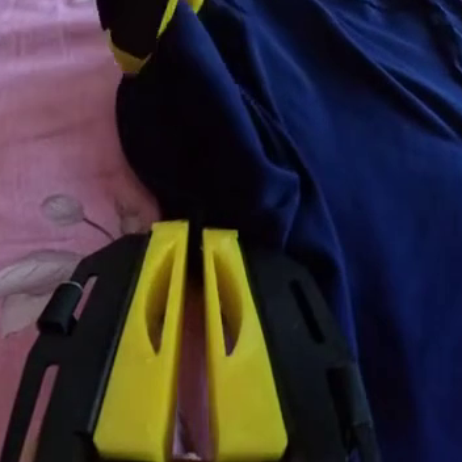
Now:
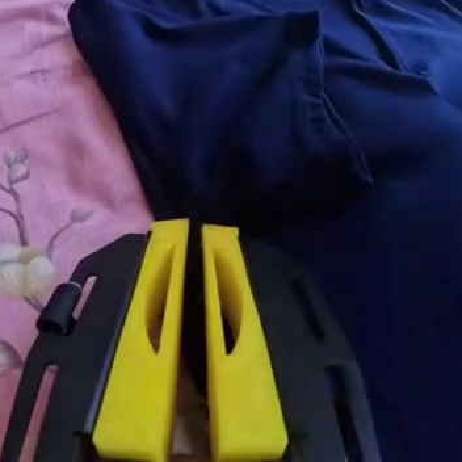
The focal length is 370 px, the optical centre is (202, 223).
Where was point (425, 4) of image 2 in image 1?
out of view
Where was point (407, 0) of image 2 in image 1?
out of view
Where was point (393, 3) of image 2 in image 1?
out of view
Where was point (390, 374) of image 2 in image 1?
out of view
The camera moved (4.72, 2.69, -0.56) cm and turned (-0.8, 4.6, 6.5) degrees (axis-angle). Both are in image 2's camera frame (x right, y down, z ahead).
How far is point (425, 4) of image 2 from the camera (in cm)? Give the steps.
In image 1: out of view, so can't triangulate
Depth by eye: about 31.0 cm
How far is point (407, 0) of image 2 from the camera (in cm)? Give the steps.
In image 1: out of view, so can't triangulate
Depth by eye: about 30.8 cm
